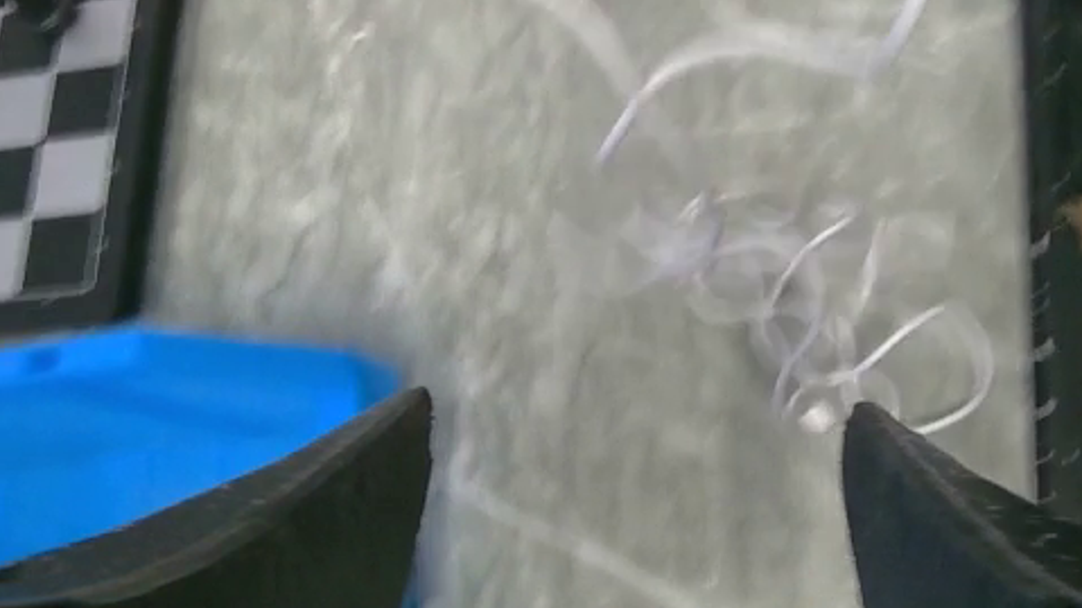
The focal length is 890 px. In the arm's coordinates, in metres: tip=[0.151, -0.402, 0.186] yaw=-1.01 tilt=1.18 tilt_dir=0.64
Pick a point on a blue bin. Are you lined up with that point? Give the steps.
Blue bin: at (77, 432)
Going straight down, the gripper lands at: (749, 505)
Offset right in the picture ≈ -0.241 m
Offset up in the picture ≈ 0.022 m
Picture right, in the arm's axes = (cos(yaw), sin(yaw)) = (cos(-1.01), sin(-1.01)) = (0.532, -0.847)
Picture up, in the arm's axes = (-sin(yaw), cos(yaw)) = (0.847, 0.532)
Move = offset right · picture right + offset up · picture up = -0.241 · (0.532, -0.847) + 0.022 · (0.847, 0.532) = (-0.110, 0.216) m
Goal = tip + move = (0.151, -0.402) + (-0.110, 0.216) = (0.041, -0.186) m
Length of the move = √((-0.110)² + 0.216²) = 0.242 m
Lined up (within 0.02 m)? 0.242 ≥ 0.02, so no
